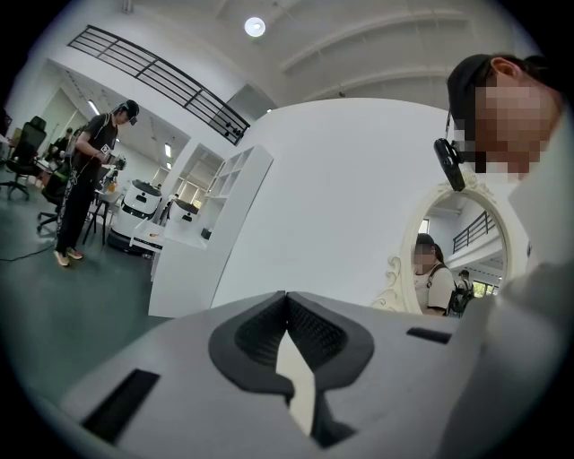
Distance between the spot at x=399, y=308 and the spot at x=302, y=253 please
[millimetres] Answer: roughly 532 millimetres
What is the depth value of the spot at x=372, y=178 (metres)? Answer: roughly 0.64 metres
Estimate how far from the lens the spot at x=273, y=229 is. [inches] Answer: roughly 39 inches
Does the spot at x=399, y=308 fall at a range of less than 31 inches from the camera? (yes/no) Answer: yes
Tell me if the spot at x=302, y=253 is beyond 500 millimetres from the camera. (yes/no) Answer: yes
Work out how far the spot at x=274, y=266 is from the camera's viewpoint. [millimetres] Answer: roughly 850 millimetres
